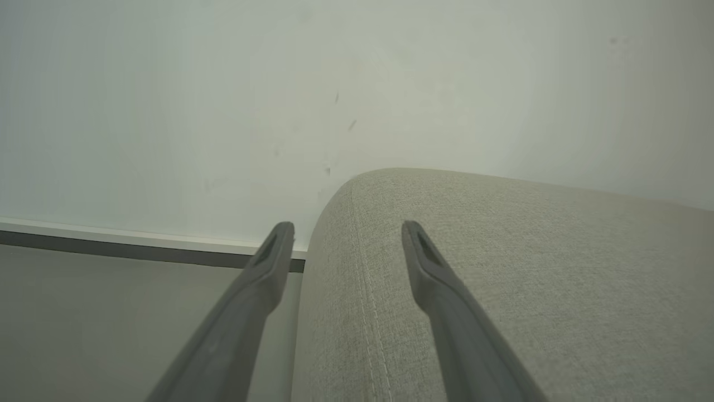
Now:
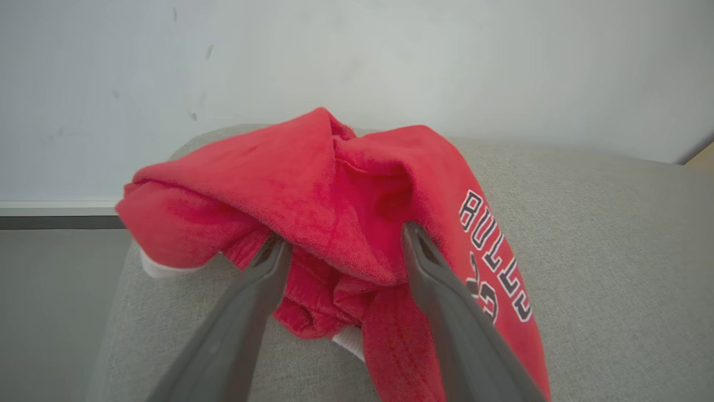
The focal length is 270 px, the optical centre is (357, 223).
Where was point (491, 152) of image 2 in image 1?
[586, 193]
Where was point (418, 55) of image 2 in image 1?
[500, 128]
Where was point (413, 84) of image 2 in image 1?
[495, 150]
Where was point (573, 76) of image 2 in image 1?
[628, 144]
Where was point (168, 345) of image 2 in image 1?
hidden
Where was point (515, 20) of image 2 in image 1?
[577, 102]
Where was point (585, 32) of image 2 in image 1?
[633, 109]
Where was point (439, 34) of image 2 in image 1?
[518, 113]
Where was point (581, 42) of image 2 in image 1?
[631, 117]
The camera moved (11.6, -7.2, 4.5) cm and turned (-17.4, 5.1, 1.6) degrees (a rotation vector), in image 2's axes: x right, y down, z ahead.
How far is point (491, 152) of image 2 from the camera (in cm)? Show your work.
Match in image 1: (586, 193)
Lens distortion: too large to triangulate
Depth by eye: about 28.4 cm
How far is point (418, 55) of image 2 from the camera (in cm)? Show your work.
Match in image 1: (500, 128)
Lens distortion: small
With the camera's turn undone = (500, 128) rotated by (17.4, -5.1, -1.6) degrees = (488, 24)
Shift in x = 488 - 418 = 70 px
Pixels from centre = 488 - 357 = 131 px
Depth = (focal length * move right - pixels from centre * move ahead) / shift = (270 * 11.6 - 131 * 4.5) / 70 = (3132 - 589.5) / 70 = 2542.5 / 70 = 36.3 cm
